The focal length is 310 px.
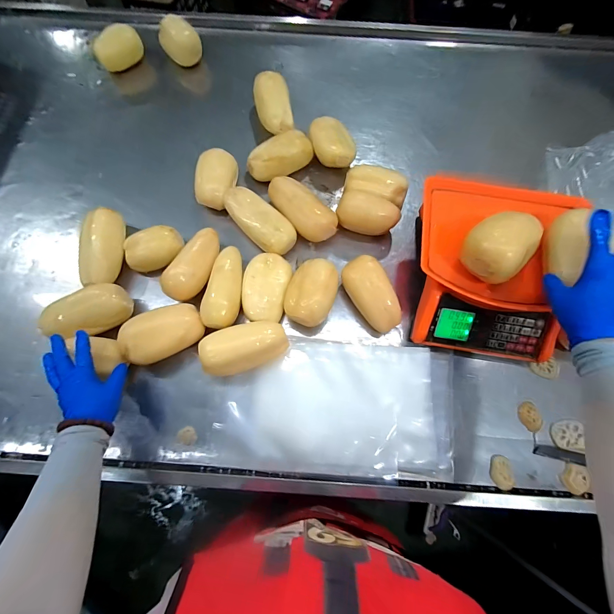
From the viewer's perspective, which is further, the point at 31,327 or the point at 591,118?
the point at 591,118

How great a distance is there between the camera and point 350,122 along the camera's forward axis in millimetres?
739

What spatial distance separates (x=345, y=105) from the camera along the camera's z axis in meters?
0.748

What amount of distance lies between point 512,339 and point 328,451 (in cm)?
37.0

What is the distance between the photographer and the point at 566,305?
38.3 centimetres

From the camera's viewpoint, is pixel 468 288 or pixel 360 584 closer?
pixel 360 584

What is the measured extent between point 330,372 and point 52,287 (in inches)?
22.02

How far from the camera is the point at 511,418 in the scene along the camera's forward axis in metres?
0.536

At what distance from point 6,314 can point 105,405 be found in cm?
32.5

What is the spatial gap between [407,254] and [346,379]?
28.8cm

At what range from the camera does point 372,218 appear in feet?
1.910

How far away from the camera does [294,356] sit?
56.4 cm

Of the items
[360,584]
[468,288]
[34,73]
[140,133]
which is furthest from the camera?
[34,73]

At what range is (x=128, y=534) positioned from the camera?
3.736 feet

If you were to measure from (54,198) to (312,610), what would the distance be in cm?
82.2

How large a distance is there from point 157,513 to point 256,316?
1.073 m

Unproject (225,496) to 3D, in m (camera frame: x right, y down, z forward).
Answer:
(-0.316, 0.734, 1.197)

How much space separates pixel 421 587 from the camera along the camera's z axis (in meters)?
0.233

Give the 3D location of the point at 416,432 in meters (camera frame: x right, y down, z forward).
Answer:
(0.184, 0.211, 0.518)

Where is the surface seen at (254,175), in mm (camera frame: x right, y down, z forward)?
(-111, -279, 657)

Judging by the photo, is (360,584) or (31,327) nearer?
(360,584)

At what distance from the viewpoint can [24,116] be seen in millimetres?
728

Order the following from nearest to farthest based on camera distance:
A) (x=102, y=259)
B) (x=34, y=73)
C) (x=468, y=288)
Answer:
(x=468, y=288) → (x=102, y=259) → (x=34, y=73)
